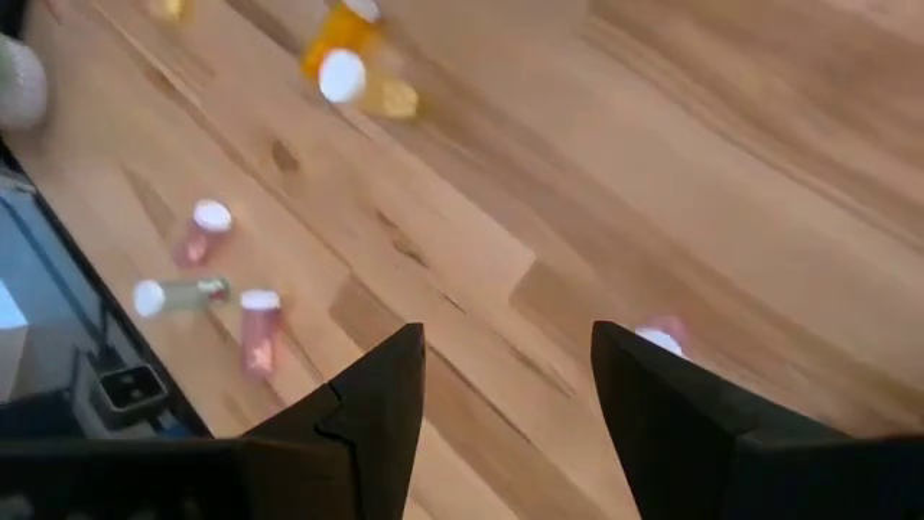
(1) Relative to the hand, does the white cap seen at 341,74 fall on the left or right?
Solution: left
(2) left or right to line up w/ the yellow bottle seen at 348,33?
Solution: left
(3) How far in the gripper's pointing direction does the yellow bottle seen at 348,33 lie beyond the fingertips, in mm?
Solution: 235 mm
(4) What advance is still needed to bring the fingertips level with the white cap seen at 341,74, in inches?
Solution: 6.3 in
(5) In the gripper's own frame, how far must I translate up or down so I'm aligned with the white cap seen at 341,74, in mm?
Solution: 61 mm up
